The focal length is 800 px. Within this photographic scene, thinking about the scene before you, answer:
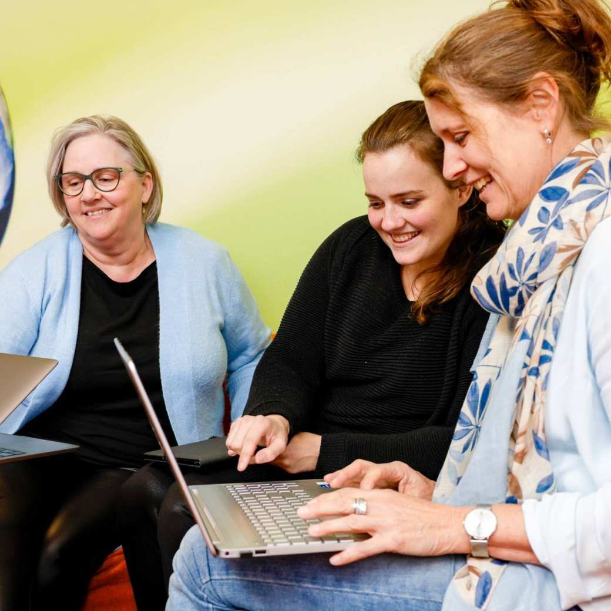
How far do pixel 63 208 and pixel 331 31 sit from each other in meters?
0.92

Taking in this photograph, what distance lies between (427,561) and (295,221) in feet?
5.01

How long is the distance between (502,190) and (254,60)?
143 cm

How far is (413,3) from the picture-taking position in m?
2.24

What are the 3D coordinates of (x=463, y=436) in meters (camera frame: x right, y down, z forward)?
(0.24, 0.20, 1.21)

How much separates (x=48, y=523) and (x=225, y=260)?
0.84 m

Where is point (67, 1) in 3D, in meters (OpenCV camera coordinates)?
(-0.78, -0.99, 2.61)

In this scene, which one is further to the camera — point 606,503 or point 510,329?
point 510,329

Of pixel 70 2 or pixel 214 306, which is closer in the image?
pixel 214 306

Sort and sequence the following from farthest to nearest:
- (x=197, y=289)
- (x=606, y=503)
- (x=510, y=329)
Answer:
(x=197, y=289) → (x=510, y=329) → (x=606, y=503)

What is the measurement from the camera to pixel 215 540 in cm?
96

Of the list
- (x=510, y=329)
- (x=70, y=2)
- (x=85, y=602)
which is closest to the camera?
(x=510, y=329)

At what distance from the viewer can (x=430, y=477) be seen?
1.46 m

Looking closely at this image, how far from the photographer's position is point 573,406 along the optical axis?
98cm

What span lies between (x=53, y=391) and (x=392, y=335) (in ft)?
2.88

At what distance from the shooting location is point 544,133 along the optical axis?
3.75 ft

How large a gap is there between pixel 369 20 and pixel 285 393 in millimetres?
1219

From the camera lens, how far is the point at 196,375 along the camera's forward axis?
2027 mm

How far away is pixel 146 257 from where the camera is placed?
2170mm

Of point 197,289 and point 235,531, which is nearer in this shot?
point 235,531

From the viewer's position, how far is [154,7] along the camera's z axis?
98.9 inches

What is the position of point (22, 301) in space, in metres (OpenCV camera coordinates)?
(-0.72, -0.01, 2.03)

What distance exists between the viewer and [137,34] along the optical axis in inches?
99.8
